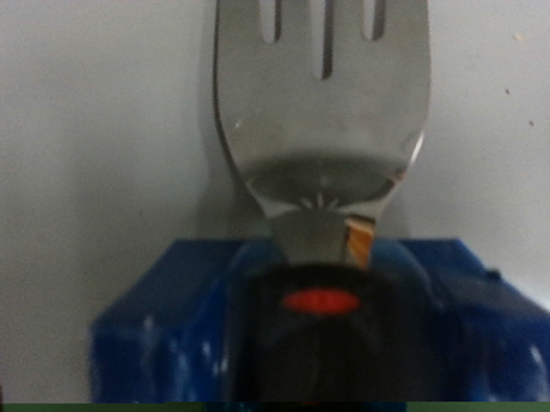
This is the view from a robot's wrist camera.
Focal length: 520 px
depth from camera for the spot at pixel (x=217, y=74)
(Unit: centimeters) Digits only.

10.6

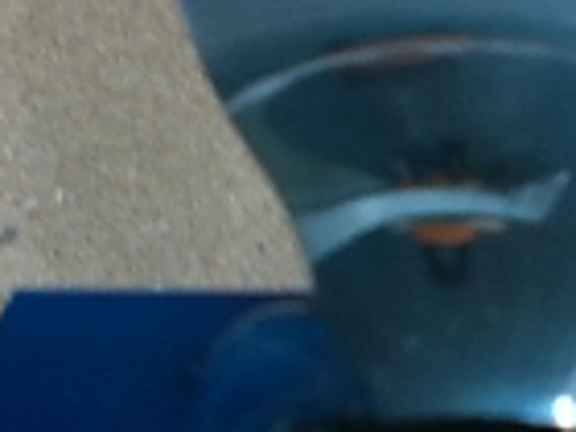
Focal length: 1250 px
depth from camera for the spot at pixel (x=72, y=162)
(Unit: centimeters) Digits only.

31.1

